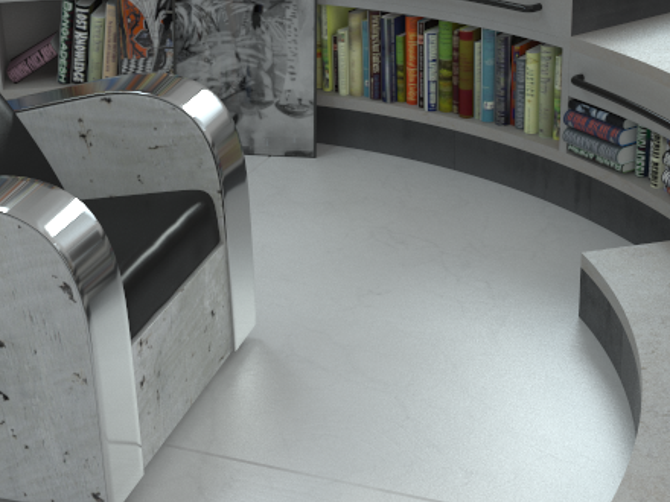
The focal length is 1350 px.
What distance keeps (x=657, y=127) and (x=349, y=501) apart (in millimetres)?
1424

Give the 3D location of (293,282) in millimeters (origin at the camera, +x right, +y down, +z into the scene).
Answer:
(-111, 82, 3569)

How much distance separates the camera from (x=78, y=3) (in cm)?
456

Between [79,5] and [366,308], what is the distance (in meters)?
1.77

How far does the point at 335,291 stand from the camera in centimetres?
351

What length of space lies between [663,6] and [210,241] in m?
1.69

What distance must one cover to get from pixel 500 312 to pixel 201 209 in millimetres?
860

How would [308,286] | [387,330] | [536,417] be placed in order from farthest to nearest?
[308,286]
[387,330]
[536,417]

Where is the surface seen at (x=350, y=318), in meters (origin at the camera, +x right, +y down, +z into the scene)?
(0.04, 0.17, 3.37)

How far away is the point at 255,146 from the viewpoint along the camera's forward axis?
444 cm

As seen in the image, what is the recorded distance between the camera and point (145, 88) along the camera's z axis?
9.76ft

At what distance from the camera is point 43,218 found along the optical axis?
2391 mm

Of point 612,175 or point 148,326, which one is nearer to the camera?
point 148,326

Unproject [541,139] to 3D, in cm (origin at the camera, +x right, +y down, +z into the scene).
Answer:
(61, -33, 401)

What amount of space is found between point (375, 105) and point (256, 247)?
0.83m

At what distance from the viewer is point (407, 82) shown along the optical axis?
4.32 metres

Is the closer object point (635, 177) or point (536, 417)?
point (536, 417)

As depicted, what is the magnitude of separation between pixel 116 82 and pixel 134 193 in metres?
0.26

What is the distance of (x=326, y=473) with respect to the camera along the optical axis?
2758 mm

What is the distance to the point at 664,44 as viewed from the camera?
12.0 ft

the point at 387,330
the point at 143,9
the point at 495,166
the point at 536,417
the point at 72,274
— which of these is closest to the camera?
the point at 72,274

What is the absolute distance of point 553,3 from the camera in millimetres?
3767
